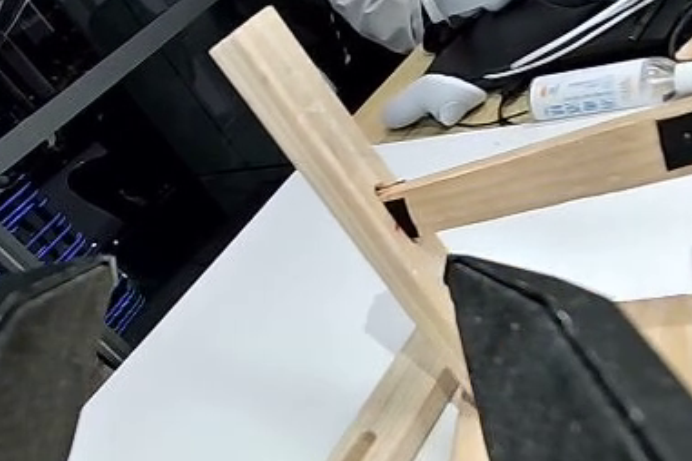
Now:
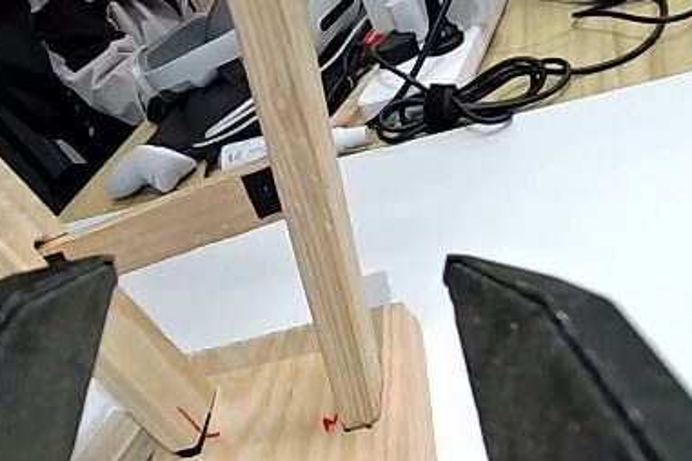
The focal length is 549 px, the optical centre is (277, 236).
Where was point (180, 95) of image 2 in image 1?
[467, 20]
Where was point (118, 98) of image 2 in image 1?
[388, 23]
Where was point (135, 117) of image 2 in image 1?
[403, 43]
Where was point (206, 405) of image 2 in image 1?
hidden
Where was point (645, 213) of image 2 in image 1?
out of view
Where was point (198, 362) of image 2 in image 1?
hidden
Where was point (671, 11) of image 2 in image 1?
out of view
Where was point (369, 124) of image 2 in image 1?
out of view
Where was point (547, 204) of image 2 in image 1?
out of view
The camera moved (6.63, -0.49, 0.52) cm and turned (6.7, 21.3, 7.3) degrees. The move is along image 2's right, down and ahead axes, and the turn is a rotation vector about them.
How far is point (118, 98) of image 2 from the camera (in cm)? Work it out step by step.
Same point in image 1: (388, 23)
Lens distortion: small
Without the rotation = (388, 23) rotated by (-6.7, -21.3, -7.3) degrees = (158, 95)
Parallax in x = 158 - 118 = 40 px
Pixels from centre = 158 - 277 = -119 px
Depth = (focal length * move right - pixels from centre * move ahead) / parallax = (549 * 6.63 - (-119) * 0.52) / 40 = (3639.87 - (-61.88)) / 40 = 3701.75 / 40 = 92.5 cm
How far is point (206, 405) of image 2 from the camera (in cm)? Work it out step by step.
Same point in image 1: hidden, so can't triangulate
Depth by eye ≈ 28.5 cm
